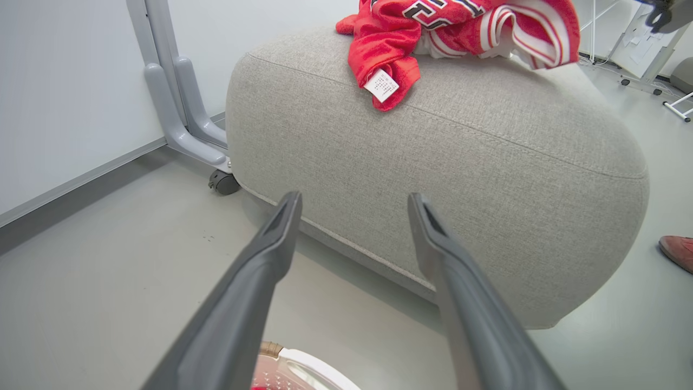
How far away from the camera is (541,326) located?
328 mm

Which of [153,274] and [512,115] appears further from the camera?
[153,274]

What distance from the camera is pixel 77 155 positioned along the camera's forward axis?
1.484 ft

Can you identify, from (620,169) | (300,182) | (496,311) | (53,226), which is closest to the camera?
(496,311)

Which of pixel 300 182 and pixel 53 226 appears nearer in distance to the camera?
pixel 300 182

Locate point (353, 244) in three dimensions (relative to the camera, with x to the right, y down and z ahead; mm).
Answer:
(10, 82, 387)

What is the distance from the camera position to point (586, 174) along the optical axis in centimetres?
23.9

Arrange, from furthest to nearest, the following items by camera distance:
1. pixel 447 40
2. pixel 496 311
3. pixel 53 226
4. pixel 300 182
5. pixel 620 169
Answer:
pixel 53 226 > pixel 300 182 > pixel 447 40 > pixel 620 169 > pixel 496 311

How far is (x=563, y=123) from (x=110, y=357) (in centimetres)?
61.5

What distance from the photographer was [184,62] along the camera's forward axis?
561 millimetres

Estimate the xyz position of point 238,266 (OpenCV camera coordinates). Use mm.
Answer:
(-29, 21, 71)

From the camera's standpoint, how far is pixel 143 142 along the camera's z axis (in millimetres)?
556

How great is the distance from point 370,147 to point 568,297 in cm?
27.2

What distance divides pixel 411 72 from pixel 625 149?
225 mm

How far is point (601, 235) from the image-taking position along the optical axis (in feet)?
0.80

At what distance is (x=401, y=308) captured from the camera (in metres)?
0.45

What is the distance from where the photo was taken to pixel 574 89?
1.015 ft

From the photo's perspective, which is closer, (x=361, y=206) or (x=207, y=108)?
(x=361, y=206)

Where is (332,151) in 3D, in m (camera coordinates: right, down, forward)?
(-0.018, -0.043, 0.319)

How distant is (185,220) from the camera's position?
1.703 feet

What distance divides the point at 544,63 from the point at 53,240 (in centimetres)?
80.2

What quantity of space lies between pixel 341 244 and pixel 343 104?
0.21 m

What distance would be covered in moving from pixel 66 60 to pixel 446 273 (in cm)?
61.4
